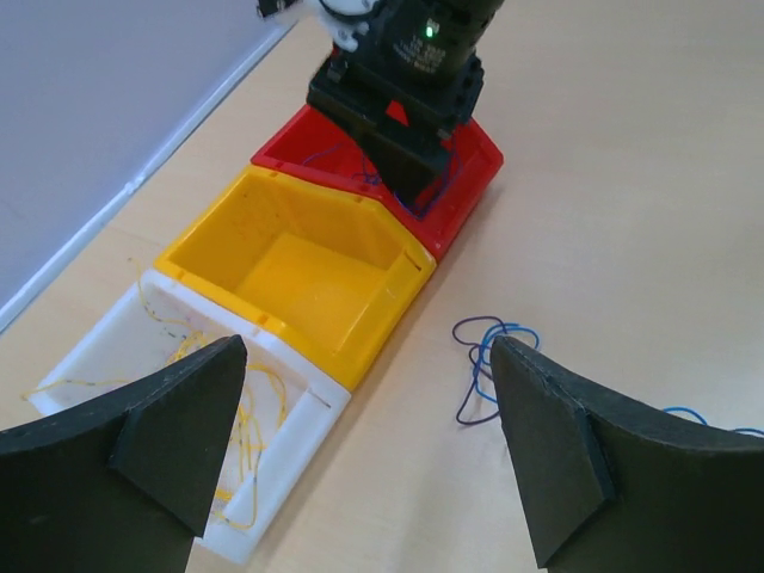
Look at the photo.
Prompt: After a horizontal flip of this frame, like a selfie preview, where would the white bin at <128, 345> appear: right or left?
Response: Right.

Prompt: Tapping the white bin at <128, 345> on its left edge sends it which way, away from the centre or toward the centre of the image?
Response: Toward the centre.

